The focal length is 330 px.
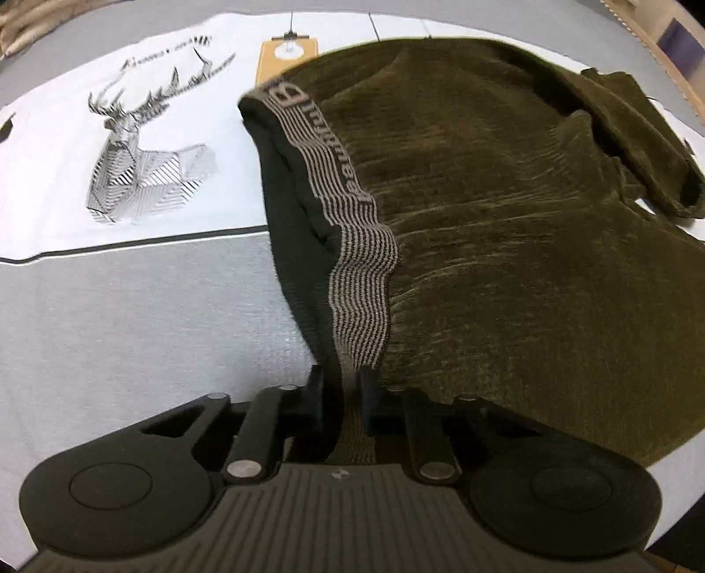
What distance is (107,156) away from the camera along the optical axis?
21.6cm

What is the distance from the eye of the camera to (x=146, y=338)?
18.3 centimetres

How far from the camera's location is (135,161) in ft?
0.711

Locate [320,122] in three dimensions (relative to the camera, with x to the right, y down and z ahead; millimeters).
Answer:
(-17, -123, 211)

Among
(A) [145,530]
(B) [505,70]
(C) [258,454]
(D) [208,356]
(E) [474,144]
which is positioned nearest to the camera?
(A) [145,530]

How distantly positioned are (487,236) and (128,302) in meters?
0.241

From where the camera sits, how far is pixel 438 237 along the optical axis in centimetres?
19.6

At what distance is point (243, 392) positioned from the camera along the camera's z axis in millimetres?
180

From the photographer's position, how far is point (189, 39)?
0.263 metres

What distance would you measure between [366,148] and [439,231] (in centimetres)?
7.5

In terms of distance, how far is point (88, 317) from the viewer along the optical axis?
0.182m

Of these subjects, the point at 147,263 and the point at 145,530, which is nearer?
the point at 145,530

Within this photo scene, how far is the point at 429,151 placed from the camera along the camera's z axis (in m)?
0.211

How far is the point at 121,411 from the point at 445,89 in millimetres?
353

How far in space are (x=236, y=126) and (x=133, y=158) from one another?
0.093m

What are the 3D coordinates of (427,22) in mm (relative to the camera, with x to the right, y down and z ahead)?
(105, -345, 299)

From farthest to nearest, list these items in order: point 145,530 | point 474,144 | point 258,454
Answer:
point 474,144 → point 258,454 → point 145,530

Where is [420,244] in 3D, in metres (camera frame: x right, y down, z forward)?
(0.045, -0.031, 0.192)

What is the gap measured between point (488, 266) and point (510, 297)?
0.078 ft

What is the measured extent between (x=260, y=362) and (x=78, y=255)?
171 millimetres

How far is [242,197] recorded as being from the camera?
213mm

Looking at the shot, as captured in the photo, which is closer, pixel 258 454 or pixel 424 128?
pixel 258 454
